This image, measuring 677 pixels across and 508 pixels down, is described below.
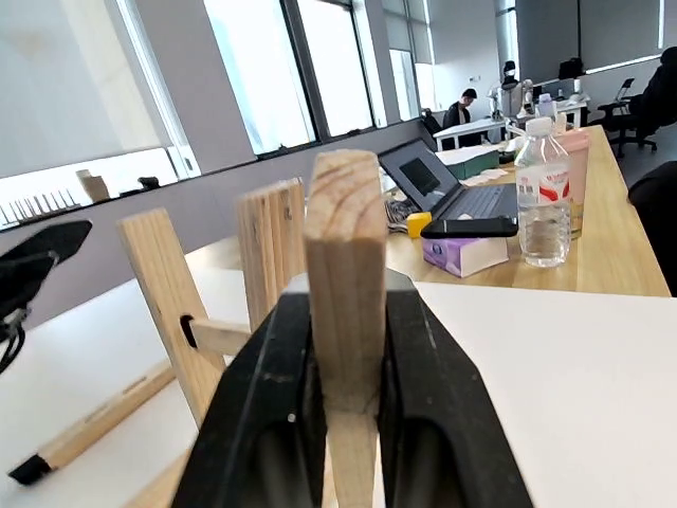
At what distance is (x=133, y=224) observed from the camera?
20.1 cm

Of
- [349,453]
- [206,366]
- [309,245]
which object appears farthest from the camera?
[206,366]

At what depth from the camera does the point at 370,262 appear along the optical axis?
0.055 meters

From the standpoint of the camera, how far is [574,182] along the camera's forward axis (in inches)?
18.10

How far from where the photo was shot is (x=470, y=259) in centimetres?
51.1

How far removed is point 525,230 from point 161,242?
0.472 metres

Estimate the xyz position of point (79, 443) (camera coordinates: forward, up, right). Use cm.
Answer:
(36.8, -20.5, -30.6)

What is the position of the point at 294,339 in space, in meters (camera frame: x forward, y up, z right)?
(0.064, -0.015, -0.010)

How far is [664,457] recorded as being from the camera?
0.219 meters

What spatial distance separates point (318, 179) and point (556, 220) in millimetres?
488

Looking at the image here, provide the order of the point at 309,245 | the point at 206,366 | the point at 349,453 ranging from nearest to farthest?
the point at 309,245 → the point at 349,453 → the point at 206,366

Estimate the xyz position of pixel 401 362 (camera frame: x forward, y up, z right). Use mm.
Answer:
(59, -18, 10)

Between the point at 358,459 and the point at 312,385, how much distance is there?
0.039m

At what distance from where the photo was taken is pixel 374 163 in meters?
0.071

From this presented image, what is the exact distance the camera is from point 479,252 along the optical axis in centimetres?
51.2

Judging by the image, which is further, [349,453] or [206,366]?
[206,366]

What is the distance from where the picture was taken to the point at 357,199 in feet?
0.200

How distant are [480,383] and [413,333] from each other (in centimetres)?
1.5

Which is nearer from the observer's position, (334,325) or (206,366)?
(334,325)

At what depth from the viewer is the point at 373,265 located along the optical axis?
0.056 metres
